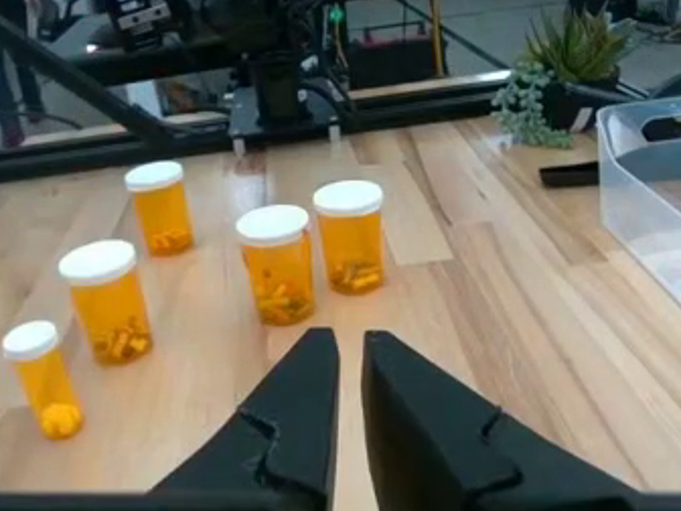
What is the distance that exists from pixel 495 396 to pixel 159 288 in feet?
0.83

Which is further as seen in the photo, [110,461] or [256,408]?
[110,461]

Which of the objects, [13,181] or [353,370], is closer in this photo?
[353,370]

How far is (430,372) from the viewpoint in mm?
88

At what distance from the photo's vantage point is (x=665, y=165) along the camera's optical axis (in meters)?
0.53

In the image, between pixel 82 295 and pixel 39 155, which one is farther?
pixel 39 155

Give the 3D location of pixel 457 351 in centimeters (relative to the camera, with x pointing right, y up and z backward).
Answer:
(6.5, -5.5, -37.9)

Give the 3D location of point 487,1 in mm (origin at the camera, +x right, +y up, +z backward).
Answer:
(1031, 1800, -4670)

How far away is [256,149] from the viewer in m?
0.73

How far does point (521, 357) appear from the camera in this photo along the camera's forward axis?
37.0 centimetres

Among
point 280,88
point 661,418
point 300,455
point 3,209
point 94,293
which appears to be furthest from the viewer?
point 280,88

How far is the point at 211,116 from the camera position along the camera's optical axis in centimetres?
79.2

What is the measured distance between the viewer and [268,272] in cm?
40.1

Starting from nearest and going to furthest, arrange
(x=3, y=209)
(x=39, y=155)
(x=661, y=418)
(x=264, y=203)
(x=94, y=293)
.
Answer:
(x=661, y=418), (x=94, y=293), (x=264, y=203), (x=3, y=209), (x=39, y=155)

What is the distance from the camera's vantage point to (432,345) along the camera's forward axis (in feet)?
1.27

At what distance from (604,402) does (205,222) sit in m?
0.36

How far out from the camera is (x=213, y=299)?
1.495ft

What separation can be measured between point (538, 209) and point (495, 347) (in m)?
0.18

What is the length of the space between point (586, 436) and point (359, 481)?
4.27 inches

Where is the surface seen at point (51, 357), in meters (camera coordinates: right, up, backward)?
(-0.147, -0.052, -0.325)

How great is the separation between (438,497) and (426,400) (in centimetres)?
1.2

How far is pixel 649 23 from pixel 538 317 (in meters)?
4.79

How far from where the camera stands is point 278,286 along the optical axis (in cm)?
40.7
